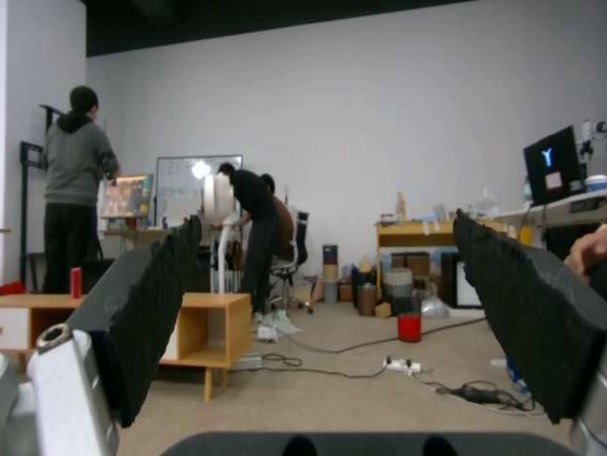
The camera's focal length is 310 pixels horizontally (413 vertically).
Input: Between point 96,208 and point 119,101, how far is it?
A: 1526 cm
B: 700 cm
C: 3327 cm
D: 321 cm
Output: D
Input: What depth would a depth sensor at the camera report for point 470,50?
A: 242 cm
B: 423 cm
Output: B
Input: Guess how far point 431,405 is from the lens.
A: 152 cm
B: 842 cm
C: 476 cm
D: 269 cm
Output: A
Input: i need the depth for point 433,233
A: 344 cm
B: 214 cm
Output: A
